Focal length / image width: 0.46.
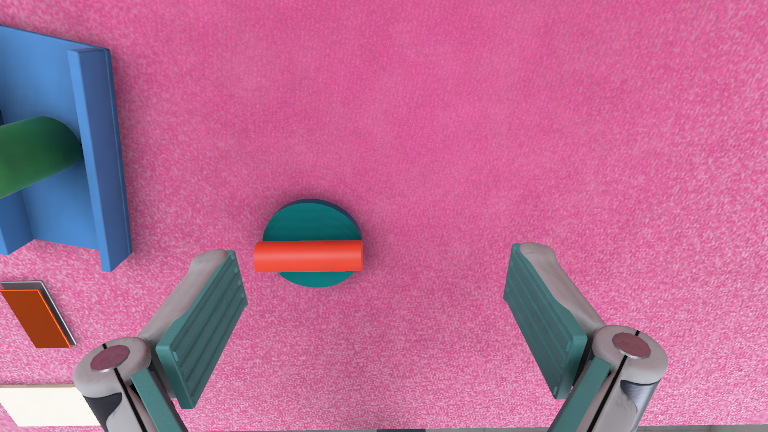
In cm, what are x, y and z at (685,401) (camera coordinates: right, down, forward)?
(49.2, 30.2, 60.1)

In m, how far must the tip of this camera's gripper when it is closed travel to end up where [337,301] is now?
0.39

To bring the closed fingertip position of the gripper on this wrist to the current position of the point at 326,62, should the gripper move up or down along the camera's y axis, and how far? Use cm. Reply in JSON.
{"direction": "up", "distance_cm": 17.2}

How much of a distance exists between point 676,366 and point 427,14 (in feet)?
2.04

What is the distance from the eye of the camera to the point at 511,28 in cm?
35.0

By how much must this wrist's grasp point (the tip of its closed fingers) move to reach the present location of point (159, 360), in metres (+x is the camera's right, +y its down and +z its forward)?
(-0.056, 0.017, -0.038)

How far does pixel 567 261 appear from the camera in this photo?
47.3 centimetres

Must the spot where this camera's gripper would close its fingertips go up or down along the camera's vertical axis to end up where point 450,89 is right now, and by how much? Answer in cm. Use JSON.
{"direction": "up", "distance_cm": 14.9}

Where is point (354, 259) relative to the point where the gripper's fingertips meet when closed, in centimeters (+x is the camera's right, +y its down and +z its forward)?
(-3.0, 2.8, 27.6)

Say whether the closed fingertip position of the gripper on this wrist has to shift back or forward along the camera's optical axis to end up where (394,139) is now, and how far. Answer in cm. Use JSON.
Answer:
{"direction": "forward", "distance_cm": 26.4}

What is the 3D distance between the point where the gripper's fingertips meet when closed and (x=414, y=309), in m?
0.39

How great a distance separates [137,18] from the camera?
34.5 cm

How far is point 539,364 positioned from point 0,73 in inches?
20.54

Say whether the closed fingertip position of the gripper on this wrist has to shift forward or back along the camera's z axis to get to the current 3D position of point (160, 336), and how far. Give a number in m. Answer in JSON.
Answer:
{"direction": "back", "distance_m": 0.039}

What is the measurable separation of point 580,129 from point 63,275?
0.66 meters

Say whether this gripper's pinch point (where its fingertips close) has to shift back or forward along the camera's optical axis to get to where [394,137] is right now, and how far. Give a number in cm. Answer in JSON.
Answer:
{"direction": "forward", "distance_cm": 26.3}

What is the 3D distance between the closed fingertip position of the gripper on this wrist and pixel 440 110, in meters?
0.29

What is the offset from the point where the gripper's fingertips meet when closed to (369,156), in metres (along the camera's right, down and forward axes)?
(-0.013, -0.087, 0.273)

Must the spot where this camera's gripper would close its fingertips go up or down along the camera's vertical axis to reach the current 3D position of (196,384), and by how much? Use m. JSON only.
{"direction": "down", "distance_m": 0.026}

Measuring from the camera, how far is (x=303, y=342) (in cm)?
53.8
